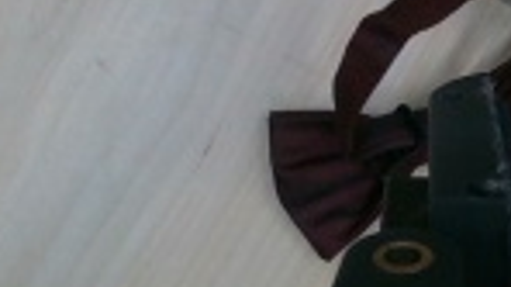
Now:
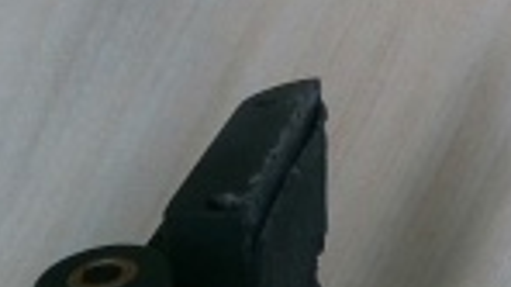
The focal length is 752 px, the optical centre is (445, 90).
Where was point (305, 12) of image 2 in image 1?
out of view
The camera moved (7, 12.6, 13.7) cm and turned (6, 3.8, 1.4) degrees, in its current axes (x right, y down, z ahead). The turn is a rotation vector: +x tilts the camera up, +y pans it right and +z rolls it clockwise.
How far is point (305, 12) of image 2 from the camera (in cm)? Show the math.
In image 1: out of view, so can't triangulate
Depth by eye: about 15.6 cm
